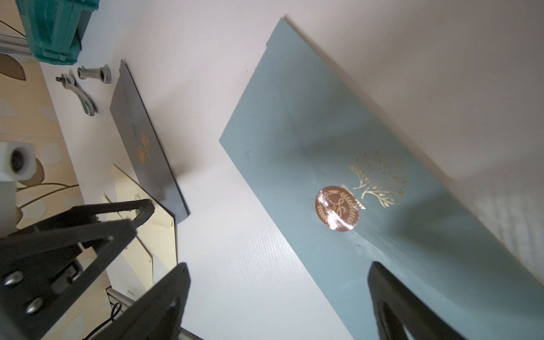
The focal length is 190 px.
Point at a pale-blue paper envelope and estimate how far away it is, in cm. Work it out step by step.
Position in the image: (323, 141)
Endpoints: (310, 275), (426, 166)
Apparent span = √((426 - 310)² + (275 - 166)²) = 159 px
Real span ≈ 10.8 cm
Distance from the camera = focal length · real span / apparent span = 190 · 10.8 / 159 = 12.9 cm
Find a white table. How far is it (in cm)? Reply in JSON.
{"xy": [223, 223], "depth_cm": 20.2}
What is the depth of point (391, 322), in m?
0.067
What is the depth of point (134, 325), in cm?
6.3
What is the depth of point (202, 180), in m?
0.209
